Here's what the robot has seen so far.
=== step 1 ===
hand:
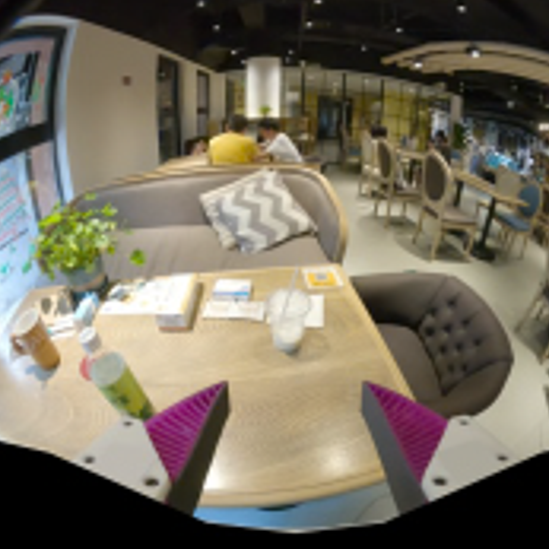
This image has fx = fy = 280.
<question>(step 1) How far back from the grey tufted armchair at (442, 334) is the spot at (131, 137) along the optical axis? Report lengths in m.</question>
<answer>1.64 m</answer>
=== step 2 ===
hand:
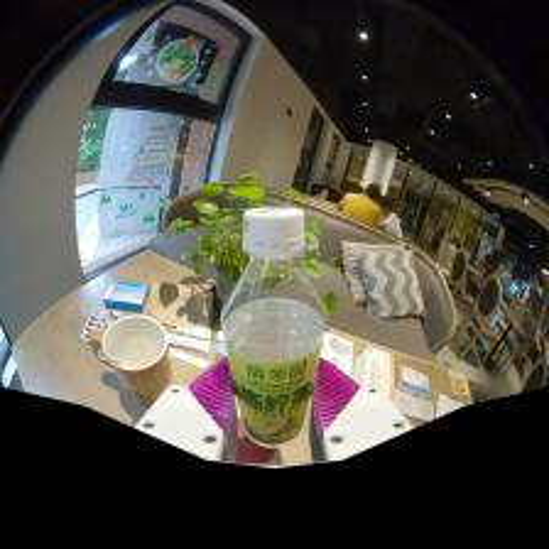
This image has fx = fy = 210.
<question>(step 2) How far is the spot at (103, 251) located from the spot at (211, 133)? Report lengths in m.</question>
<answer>1.22 m</answer>
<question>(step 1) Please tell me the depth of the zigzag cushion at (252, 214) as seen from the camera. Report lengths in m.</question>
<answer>1.37 m</answer>
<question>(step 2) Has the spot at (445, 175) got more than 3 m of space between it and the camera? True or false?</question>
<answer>true</answer>
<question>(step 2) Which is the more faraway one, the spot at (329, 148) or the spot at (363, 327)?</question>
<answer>the spot at (329, 148)</answer>
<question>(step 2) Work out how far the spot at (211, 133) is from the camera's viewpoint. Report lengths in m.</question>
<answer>1.42 m</answer>
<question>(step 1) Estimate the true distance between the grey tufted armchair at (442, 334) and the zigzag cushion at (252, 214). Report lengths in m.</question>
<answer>1.02 m</answer>
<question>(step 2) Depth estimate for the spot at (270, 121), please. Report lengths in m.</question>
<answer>1.87 m</answer>
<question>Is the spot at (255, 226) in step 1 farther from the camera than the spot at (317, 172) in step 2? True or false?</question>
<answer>false</answer>
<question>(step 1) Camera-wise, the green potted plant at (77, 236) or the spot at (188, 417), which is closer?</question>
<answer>the spot at (188, 417)</answer>
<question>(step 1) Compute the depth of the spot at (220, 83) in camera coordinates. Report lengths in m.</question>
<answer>5.07 m</answer>
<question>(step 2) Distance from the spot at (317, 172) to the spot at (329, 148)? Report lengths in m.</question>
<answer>0.74 m</answer>
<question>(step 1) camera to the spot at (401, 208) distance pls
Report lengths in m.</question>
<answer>3.53 m</answer>
